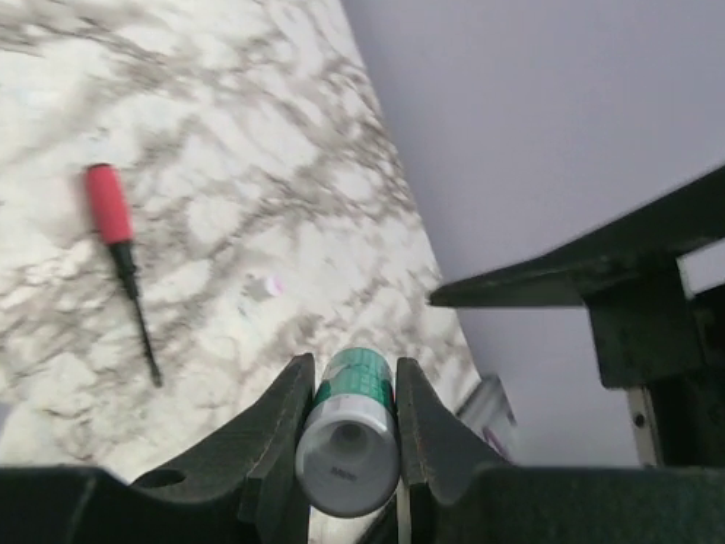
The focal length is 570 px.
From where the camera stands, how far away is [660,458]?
0.218 metres

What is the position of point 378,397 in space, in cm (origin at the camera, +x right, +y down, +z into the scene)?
(0.3, 2.6, 11.8)

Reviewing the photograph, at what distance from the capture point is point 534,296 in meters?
0.230

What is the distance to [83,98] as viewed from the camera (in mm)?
435

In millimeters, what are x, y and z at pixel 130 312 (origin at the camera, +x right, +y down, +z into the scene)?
(-168, 30, 418)

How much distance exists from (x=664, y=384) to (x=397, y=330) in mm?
489

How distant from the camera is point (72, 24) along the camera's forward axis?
446 millimetres

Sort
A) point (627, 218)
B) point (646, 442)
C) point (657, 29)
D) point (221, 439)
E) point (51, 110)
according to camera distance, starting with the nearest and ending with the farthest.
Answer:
point (221, 439) → point (627, 218) → point (646, 442) → point (51, 110) → point (657, 29)

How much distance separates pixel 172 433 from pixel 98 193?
179 mm

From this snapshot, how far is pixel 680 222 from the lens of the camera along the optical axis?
18.8cm

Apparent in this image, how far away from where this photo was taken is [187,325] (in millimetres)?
455

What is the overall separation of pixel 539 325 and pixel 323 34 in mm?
501

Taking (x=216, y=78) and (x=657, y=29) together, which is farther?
(x=657, y=29)

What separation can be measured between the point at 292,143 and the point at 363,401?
0.552 metres

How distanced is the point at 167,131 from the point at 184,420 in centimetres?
24.0

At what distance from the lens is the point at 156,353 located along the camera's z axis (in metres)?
0.425

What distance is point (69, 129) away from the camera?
1.376ft

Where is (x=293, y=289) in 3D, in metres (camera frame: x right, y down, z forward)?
(-0.067, 0.018, 0.569)

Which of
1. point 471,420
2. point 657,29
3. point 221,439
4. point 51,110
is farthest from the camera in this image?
point 471,420

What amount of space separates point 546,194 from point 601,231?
599mm

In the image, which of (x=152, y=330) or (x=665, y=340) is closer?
(x=665, y=340)

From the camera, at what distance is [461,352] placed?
83.4cm

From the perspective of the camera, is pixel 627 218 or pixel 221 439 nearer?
pixel 221 439
